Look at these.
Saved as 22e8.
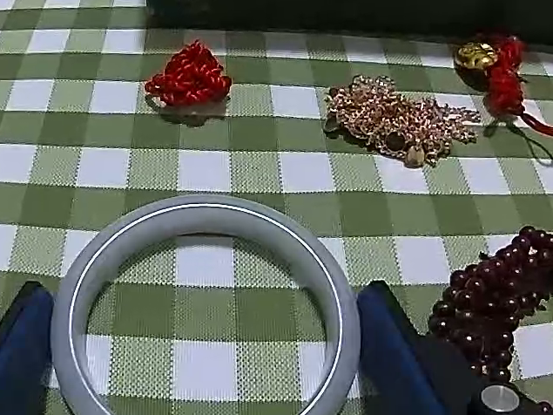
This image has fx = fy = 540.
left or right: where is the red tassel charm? left
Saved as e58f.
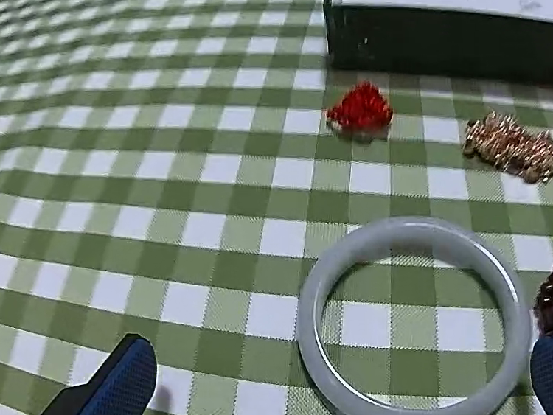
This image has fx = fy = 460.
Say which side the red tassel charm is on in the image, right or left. right
